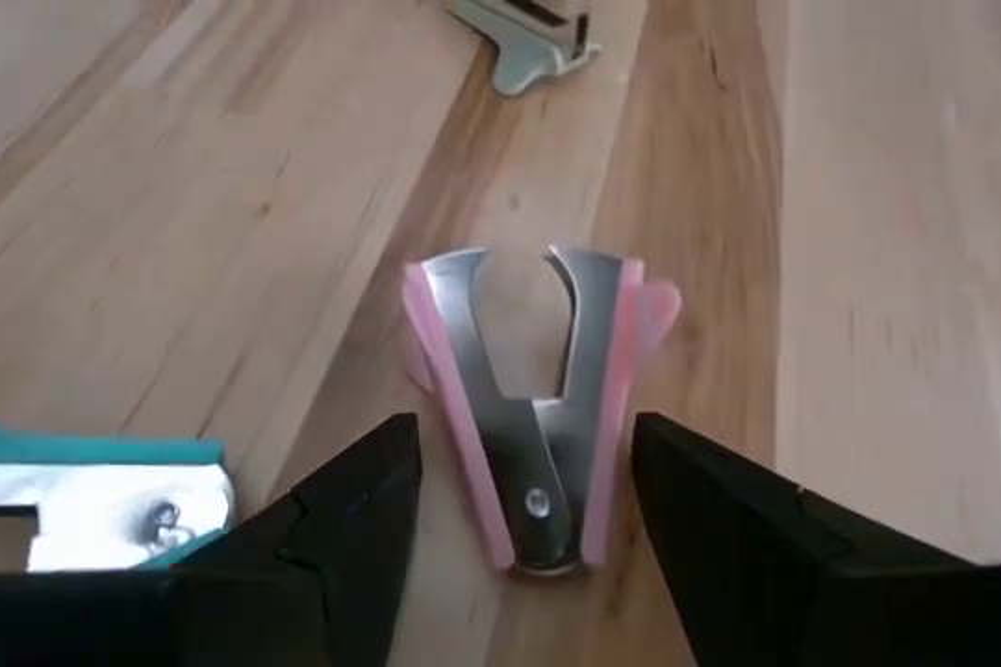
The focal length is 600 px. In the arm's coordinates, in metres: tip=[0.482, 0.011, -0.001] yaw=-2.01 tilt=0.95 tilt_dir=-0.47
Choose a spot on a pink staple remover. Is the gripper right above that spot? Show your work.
Pink staple remover: pixel (536, 443)
Spot straight below the gripper: (535, 435)
Error right in the image ≈ -0.001 m
Error up in the image ≈ -0.005 m
Image right, in the arm's axes = (cos(yaw), sin(yaw)) = (cos(-2.01), sin(-2.01)) = (-0.425, -0.905)
Image up, in the arm's axes = (-sin(yaw), cos(yaw)) = (0.905, -0.425)
Move = error right * image right + error up * image up = -0.001 * (-0.425, -0.905) + (-0.005) * (0.905, -0.425) = (-0.004, 0.003) m
Target = tip + move = (0.482, 0.011) + (-0.004, 0.003) = (0.478, 0.014) m
Length of the move = sqrt((-0.004)^2 + 0.003^2) = 0.005 m
Lined up (within 0.02 m)? 0.005 < 0.02, so yes
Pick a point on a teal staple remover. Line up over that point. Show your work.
Teal staple remover: pixel (128, 497)
Spot straight below the gripper: (535, 435)
Error right in the image ≈ -0.065 m
Error up in the image ≈ -0.014 m
Image right, in the arm's axes = (cos(yaw), sin(yaw)) = (cos(-2.01), sin(-2.01)) = (-0.425, -0.905)
Image up, in the arm's axes = (-sin(yaw), cos(yaw)) = (0.905, -0.425)
Move = error right * image right + error up * image up = -0.065 * (-0.425, -0.905) + (-0.014) * (0.905, -0.425) = (0.015, 0.065) m
Target = tip + move = (0.482, 0.011) + (0.015, 0.065) = (0.497, 0.076) m
Length of the move = sqrt(0.015^2 + 0.065^2) = 0.067 m
Lined up to begin with (within 0.02 m)? 0.067 >= 0.02, so no
